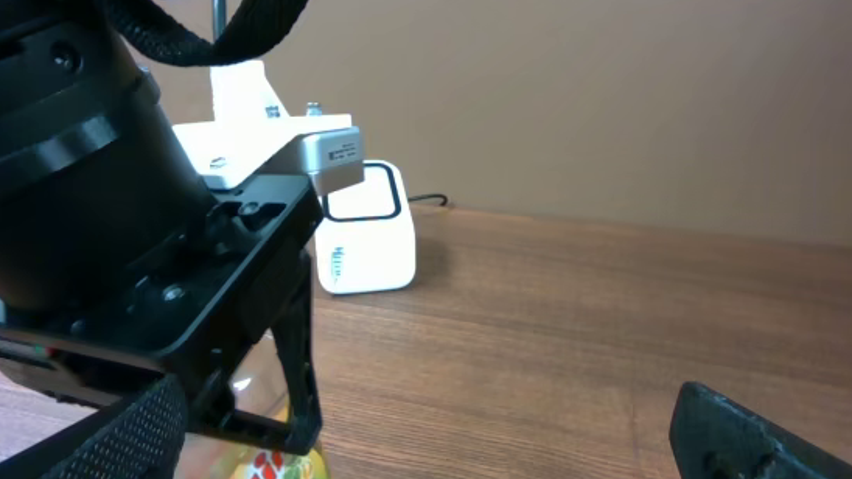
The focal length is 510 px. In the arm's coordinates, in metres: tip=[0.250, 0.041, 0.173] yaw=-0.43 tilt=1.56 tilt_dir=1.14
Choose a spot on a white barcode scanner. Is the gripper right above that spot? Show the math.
White barcode scanner: pixel (366, 237)
Going straight down, the gripper lands: below the picture
Offset right in the picture ≈ -0.054 m
Offset up in the picture ≈ 0.335 m
Picture right, in the arm's axes = (cos(yaw), sin(yaw)) = (cos(-0.43), sin(-0.43)) = (0.909, -0.417)
Picture up, in the arm's axes = (-sin(yaw), cos(yaw)) = (0.417, 0.909)
Move = offset right · picture right + offset up · picture up = -0.054 · (0.909, -0.417) + 0.335 · (0.417, 0.909) = (0.091, 0.327) m
Goal = tip + move = (0.250, 0.041) + (0.091, 0.327) = (0.341, 0.368) m
Length of the move = √(0.091² + 0.327²) = 0.339 m
Lined up (within 0.02 m)? 0.339 ≥ 0.02, so no
